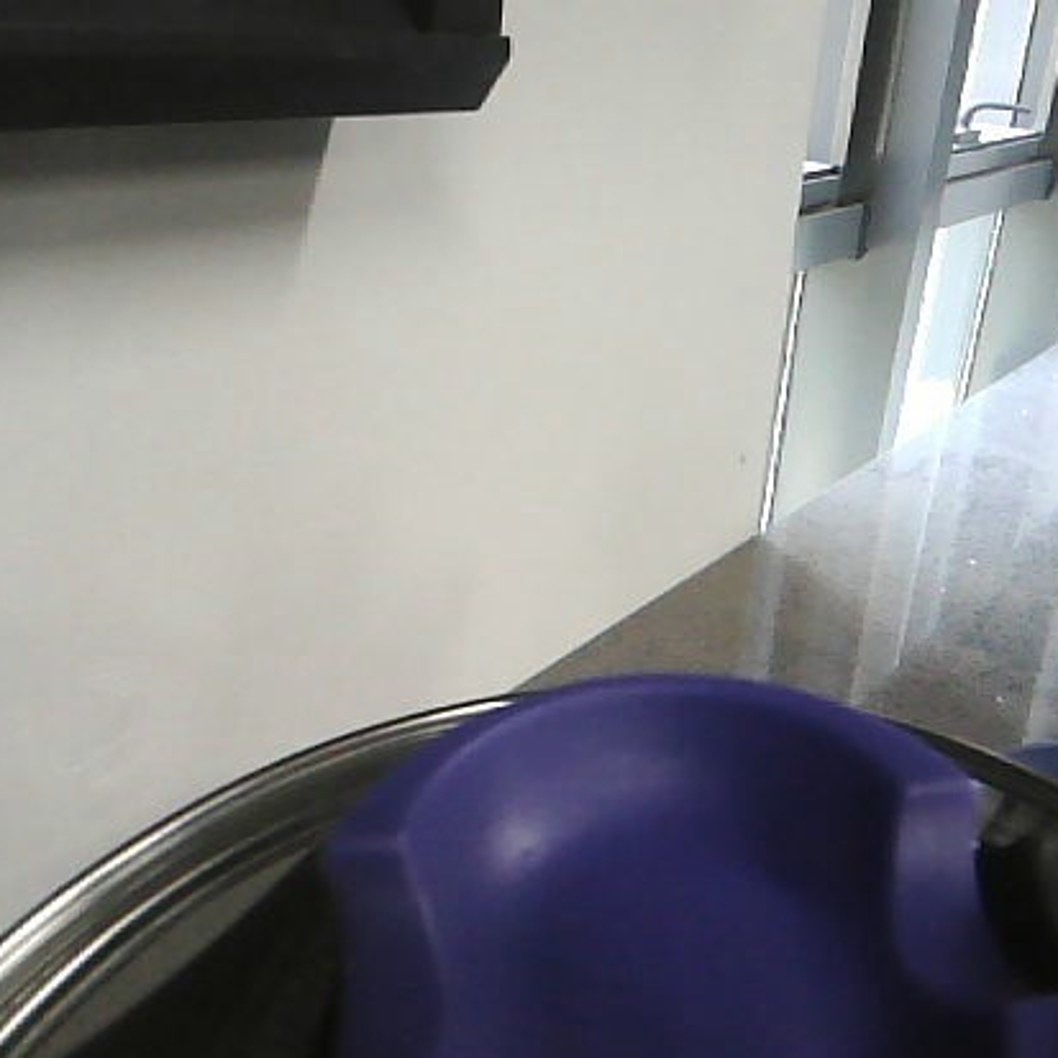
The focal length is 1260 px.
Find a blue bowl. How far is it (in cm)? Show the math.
Position in the image: (675, 972)
Edges: (347, 952), (1000, 952)
Span in the image = 1000 - 347 = 653 px
Physical span ≈ 4.8 cm
Distance = focal length * physical span / span in the image = 1260 * 4.8 / 653 = 9.3 cm
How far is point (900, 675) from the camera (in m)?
0.712
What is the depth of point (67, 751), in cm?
42.5
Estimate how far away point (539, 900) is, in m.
0.102
